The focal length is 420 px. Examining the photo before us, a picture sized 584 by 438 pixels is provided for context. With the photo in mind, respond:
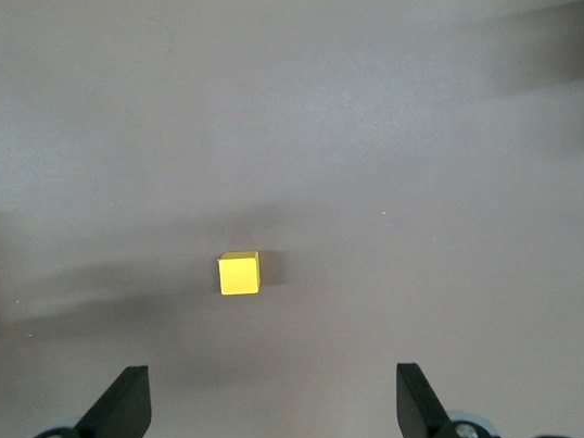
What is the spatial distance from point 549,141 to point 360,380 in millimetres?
437

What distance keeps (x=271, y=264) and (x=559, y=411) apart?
494mm

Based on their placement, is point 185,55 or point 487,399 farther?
point 487,399

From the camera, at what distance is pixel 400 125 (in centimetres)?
57.2

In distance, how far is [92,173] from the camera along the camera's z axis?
60.0cm

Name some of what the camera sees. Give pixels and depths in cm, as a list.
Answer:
- yellow block (240,273): 56.3 cm

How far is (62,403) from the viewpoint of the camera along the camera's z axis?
658mm

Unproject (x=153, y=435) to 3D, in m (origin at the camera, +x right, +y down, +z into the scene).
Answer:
(-0.218, 0.340, 0.661)

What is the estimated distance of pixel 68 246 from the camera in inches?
24.34

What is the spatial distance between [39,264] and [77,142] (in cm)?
19.1

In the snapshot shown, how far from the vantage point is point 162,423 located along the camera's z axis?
2.156ft

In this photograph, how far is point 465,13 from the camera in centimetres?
54.6

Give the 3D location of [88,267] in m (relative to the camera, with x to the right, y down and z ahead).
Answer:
(-0.299, 0.072, 0.622)

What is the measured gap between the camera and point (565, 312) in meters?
0.602

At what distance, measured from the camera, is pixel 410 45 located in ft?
1.822

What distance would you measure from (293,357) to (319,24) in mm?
473

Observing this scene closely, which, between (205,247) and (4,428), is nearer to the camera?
(205,247)

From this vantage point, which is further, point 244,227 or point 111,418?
point 244,227
